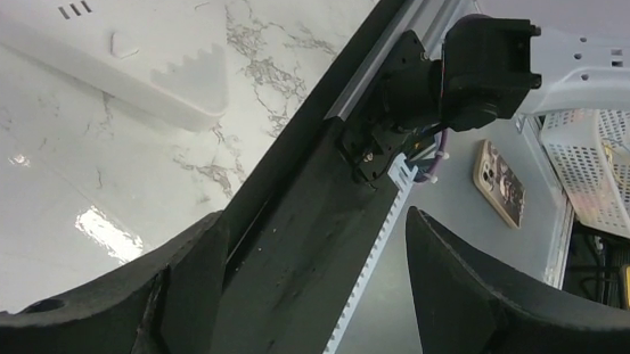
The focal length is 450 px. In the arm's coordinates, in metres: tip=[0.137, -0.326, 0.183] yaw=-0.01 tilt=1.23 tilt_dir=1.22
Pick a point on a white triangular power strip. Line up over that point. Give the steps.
White triangular power strip: pixel (121, 26)
Spot straight below the gripper: (120, 238)
Gap right in the picture ≈ -0.026 m
Gap up in the picture ≈ 0.115 m
Picture right, in the arm's axes = (cos(yaw), sin(yaw)) = (cos(-0.01), sin(-0.01)) = (1.000, -0.010)
Picture up, in the arm's axes = (-sin(yaw), cos(yaw)) = (0.010, 1.000)
Move = gap right × picture right + gap up × picture up = -0.026 × (1.000, -0.010) + 0.115 × (0.010, 1.000) = (-0.025, 0.115) m
Goal = tip + move = (0.137, -0.326) + (-0.025, 0.115) = (0.112, -0.211) m
Length of the move = √((-0.025)² + 0.115²) = 0.118 m
Lined up before moving (within 0.02 m)? 0.118 ≥ 0.02, so no
